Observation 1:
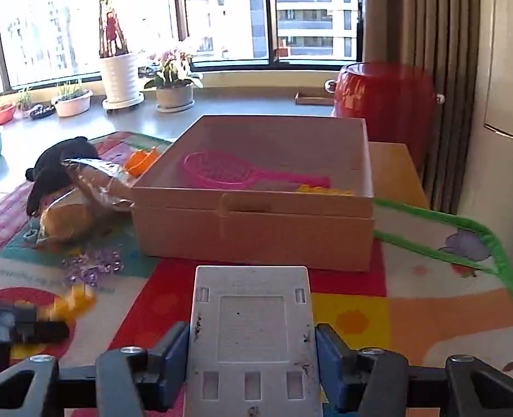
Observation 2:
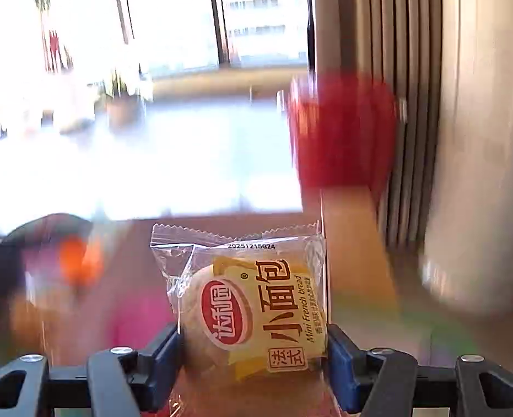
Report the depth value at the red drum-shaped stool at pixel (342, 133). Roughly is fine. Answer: 90 cm
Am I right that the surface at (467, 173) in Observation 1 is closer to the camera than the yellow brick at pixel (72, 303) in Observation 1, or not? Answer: nope
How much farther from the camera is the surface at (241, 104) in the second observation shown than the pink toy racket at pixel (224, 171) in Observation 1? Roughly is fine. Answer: 216 cm
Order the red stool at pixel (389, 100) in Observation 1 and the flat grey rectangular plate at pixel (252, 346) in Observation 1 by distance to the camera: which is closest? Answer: the flat grey rectangular plate
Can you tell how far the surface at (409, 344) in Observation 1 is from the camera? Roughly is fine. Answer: 26 cm
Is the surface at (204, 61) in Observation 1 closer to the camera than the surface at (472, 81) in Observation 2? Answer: nope
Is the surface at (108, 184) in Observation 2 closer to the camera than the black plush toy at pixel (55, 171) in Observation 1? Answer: nope
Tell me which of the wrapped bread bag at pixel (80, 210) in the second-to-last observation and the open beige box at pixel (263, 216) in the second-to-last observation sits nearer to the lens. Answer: the open beige box
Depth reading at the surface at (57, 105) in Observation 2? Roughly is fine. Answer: 260 cm
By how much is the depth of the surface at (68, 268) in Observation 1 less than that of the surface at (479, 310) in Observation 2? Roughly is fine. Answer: 65 cm
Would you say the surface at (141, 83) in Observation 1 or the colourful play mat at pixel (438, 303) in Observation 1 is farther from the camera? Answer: the surface at (141, 83) in Observation 1
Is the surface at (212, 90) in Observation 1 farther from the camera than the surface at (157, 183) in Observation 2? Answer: yep
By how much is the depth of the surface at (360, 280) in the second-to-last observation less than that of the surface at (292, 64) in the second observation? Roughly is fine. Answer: 233 cm
